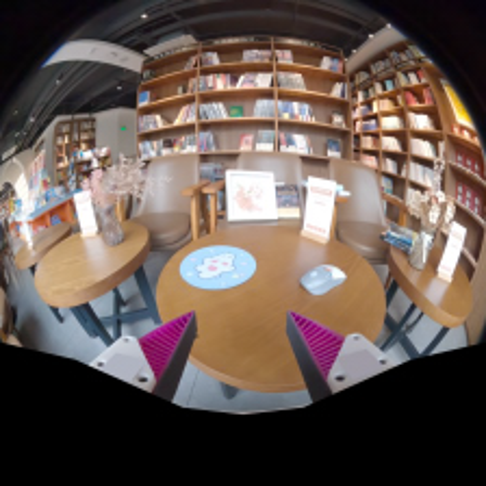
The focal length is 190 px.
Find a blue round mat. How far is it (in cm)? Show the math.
Pixel: (218, 265)
Edge pixels: (181, 267), (254, 267)
Size in the image = 254 - 181 = 73 px
Actual size: about 19.6 cm
Distance = focal length * actual size / size in the image = 190 * 19.6 / 73 = 51.0 cm
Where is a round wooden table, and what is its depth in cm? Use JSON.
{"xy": [244, 326], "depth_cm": 32.6}
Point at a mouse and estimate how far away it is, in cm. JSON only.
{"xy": [322, 278], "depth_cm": 40.1}
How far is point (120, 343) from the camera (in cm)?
8.2
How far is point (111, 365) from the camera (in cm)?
6.1
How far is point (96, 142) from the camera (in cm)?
400.5
